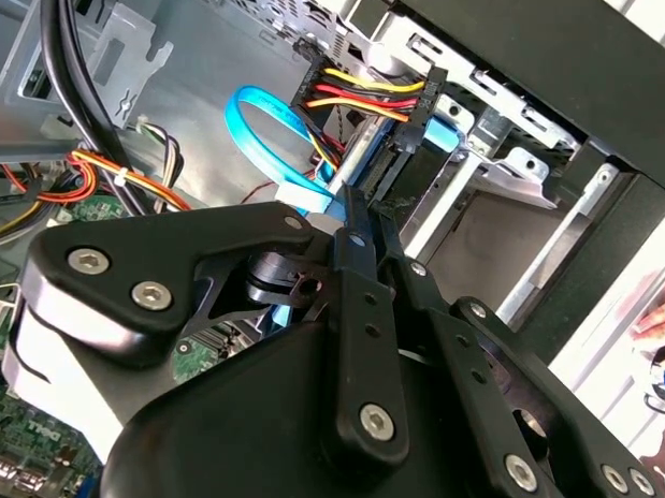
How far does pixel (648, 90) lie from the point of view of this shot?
Looks like 140 mm.
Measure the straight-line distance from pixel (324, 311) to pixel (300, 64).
Just about 247 mm.
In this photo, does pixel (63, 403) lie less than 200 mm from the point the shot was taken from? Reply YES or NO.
YES
